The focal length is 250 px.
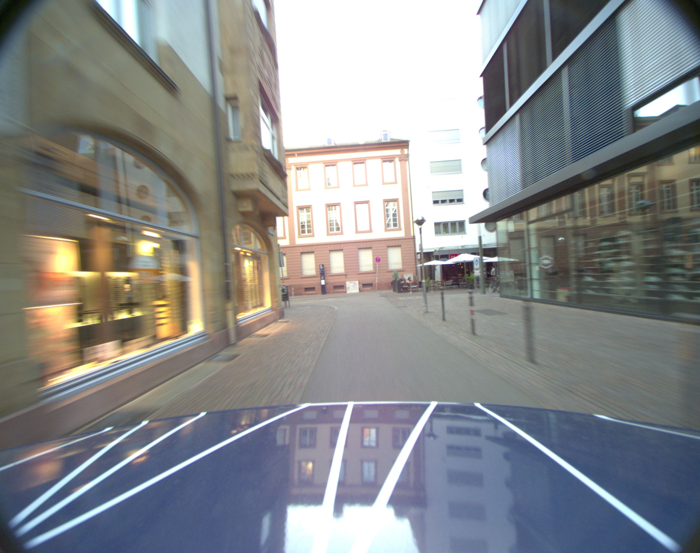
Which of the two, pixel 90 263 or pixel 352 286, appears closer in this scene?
pixel 90 263

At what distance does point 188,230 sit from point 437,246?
2120cm

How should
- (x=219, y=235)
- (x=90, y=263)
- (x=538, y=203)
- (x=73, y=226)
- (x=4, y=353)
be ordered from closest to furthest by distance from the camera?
(x=4, y=353) < (x=73, y=226) < (x=90, y=263) < (x=219, y=235) < (x=538, y=203)

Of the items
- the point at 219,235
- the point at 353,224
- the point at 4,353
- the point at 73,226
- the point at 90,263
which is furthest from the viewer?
the point at 353,224

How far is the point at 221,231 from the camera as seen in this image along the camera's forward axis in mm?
5618

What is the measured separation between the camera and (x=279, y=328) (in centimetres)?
859

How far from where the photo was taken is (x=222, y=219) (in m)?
5.94

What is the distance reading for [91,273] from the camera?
344 centimetres

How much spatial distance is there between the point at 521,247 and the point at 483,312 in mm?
18130

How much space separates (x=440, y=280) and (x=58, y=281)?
23224mm

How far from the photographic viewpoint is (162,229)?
234 inches

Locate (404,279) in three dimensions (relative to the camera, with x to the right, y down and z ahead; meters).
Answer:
(4.23, 0.02, 19.56)

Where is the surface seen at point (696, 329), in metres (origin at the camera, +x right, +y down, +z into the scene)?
(7.01, 1.01, 4.99)

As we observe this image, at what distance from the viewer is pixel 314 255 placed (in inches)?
917

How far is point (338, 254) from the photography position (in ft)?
76.3

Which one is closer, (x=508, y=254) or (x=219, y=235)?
(x=219, y=235)

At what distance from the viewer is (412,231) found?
22.9 meters

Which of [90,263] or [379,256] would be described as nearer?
[90,263]

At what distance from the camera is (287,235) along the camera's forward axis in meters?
23.1

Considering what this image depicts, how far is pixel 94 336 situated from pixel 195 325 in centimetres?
178

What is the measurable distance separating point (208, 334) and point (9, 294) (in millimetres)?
3095

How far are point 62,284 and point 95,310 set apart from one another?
496 millimetres

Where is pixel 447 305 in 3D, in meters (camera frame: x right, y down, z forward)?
(4.57, 1.22, 11.62)
